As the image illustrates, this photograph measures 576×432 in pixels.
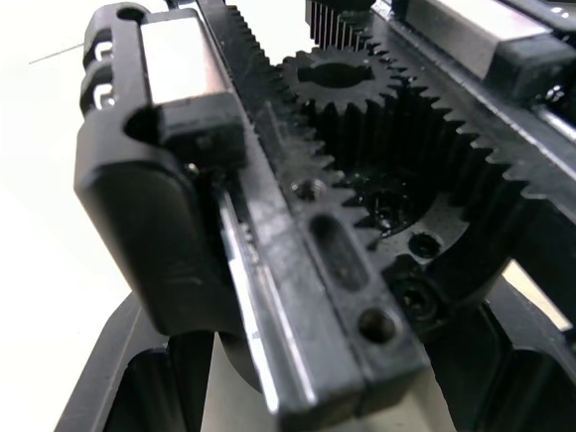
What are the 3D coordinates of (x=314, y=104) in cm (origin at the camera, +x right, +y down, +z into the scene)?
(0.4, -1.7, 6.0)

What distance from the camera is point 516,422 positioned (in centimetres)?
6.3

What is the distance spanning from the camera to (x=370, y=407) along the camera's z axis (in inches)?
1.41

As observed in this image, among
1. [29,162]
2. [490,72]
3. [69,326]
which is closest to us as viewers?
[490,72]

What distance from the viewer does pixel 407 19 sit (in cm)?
6.6

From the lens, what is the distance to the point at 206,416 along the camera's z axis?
8.0 cm

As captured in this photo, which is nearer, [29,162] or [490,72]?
[490,72]

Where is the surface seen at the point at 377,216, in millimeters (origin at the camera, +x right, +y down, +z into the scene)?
(14, 0, 63)

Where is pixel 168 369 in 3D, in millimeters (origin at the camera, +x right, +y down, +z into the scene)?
(-19, 25, 63)

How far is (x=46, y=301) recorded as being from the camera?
102mm

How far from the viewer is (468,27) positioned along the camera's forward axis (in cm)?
5.7

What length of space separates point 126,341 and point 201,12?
2.32 inches

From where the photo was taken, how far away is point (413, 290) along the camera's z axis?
55 millimetres

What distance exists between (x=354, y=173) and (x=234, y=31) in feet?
0.10

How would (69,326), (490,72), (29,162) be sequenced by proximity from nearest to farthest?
(490,72), (69,326), (29,162)

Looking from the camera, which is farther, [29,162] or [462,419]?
[29,162]

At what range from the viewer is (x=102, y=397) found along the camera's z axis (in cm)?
5.5

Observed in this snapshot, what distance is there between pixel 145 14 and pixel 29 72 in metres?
0.18

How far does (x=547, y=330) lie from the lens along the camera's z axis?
6.3 cm

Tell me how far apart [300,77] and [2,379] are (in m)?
0.10

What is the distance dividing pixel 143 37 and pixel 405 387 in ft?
0.19

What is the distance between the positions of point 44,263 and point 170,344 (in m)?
0.07
